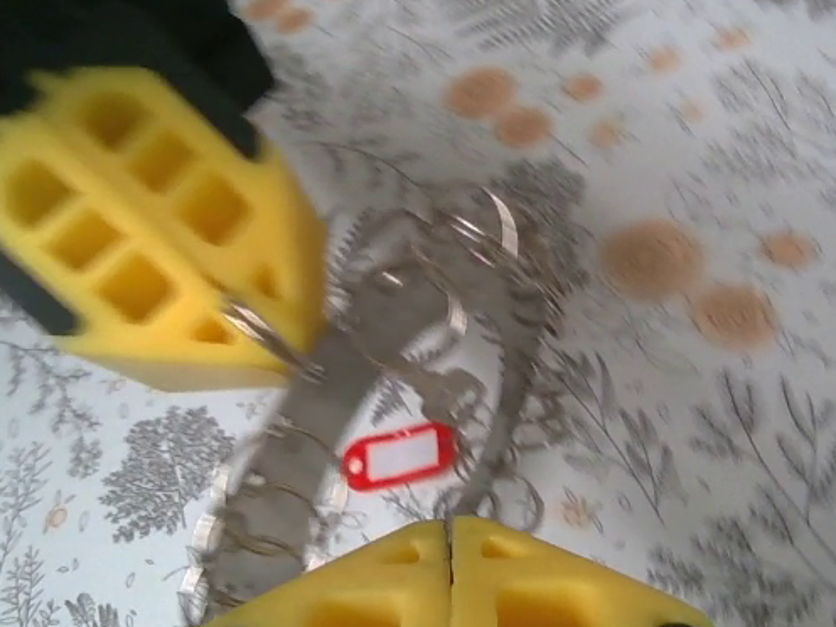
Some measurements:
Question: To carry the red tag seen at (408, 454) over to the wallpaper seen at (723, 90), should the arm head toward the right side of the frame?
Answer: yes

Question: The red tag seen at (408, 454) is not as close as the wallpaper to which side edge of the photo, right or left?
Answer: right

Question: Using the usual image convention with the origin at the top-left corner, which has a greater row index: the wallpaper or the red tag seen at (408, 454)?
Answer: the red tag

